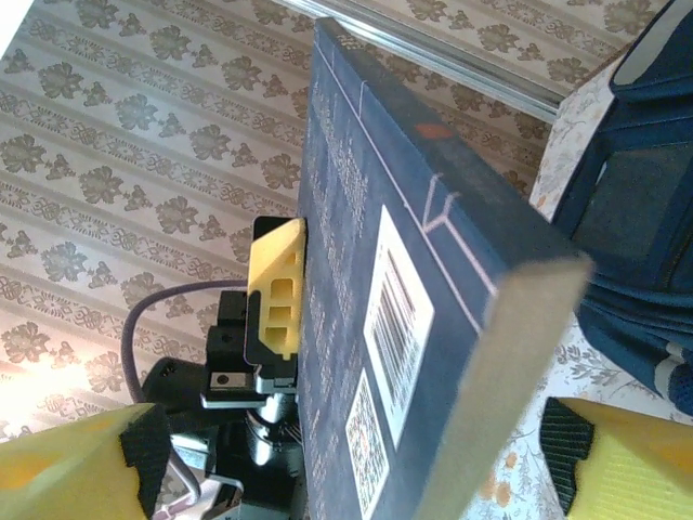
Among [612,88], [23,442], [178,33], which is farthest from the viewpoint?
[178,33]

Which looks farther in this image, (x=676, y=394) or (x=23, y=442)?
(x=676, y=394)

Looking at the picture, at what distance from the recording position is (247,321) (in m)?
0.191

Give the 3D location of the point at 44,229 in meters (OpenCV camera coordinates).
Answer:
(-0.510, -0.051, 0.700)

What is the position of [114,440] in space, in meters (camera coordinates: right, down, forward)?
(-0.041, 0.032, 0.074)

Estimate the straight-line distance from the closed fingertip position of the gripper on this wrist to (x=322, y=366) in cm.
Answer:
4.9

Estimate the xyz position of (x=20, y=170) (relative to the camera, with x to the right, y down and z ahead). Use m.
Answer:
(-0.557, -0.150, 0.705)

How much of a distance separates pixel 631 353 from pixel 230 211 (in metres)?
0.620

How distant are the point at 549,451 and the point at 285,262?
12.6cm

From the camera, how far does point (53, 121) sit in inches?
28.30

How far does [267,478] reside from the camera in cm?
29.3

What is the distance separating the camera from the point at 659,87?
0.290 meters

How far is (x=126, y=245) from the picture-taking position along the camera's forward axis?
712 millimetres

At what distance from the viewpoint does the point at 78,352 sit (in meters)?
0.687

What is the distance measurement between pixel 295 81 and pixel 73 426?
0.784m

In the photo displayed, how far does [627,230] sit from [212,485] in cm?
37.1

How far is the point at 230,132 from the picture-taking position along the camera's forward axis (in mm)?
752

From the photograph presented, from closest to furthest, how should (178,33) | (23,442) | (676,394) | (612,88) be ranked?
(23,442)
(676,394)
(612,88)
(178,33)

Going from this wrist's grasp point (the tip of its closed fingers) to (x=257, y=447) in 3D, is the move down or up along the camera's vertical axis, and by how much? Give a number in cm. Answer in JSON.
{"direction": "down", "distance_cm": 8.4}

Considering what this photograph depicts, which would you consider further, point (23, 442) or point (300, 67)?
point (300, 67)

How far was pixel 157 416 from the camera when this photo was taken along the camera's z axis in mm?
89

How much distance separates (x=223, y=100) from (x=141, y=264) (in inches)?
12.75

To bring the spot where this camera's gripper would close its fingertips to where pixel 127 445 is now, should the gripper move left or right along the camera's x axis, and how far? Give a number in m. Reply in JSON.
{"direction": "left", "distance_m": 0.042}

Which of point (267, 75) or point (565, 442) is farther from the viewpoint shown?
point (267, 75)

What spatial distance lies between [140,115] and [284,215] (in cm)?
30.6

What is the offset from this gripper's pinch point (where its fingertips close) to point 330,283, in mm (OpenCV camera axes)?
(-7, -28, 38)

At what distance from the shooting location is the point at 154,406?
87mm
